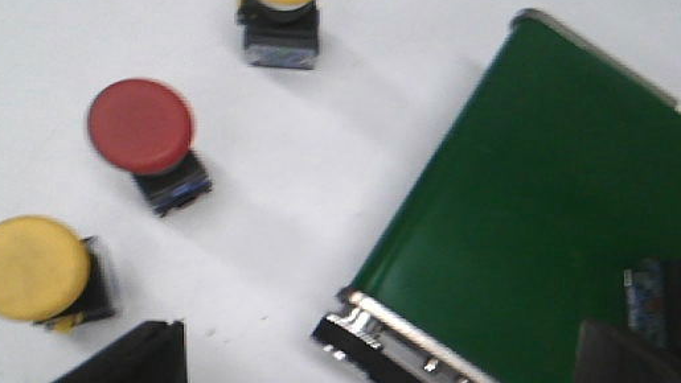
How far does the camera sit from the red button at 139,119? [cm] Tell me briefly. 24.6 centimetres from the camera.
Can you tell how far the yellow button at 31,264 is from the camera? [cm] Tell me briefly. Somewhere near 22.8 centimetres.
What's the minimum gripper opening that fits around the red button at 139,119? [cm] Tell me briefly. Around 3.8 centimetres, I'd say.
